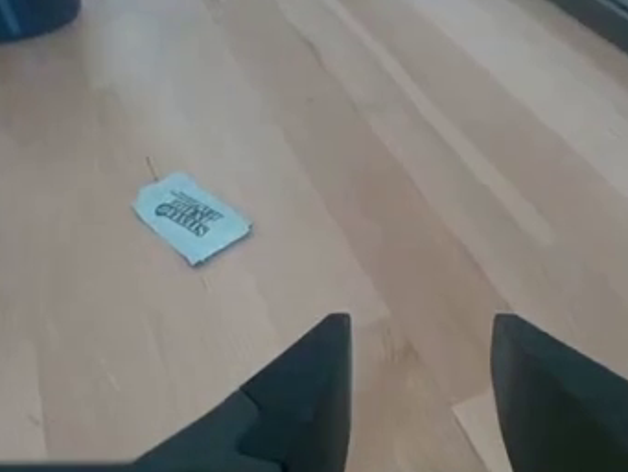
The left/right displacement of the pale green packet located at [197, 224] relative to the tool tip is 99 mm left.
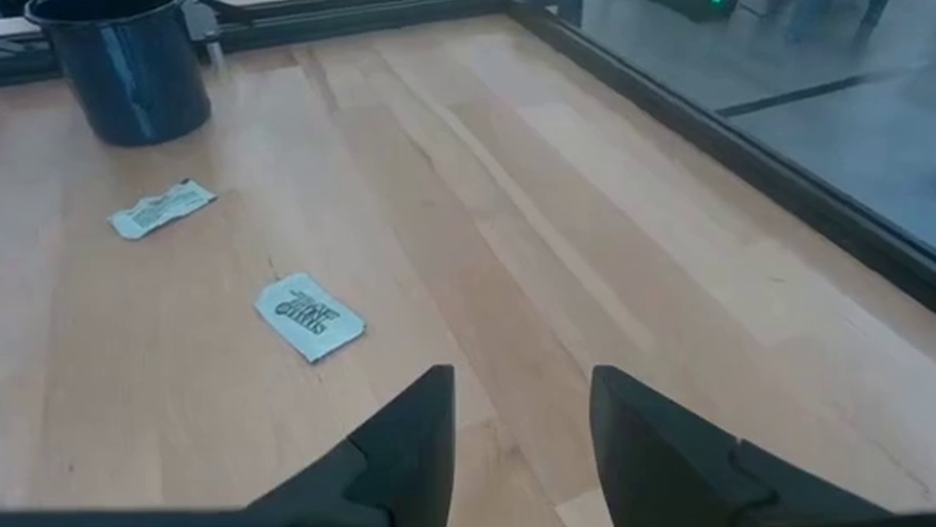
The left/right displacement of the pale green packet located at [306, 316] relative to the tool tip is 101 mm left.
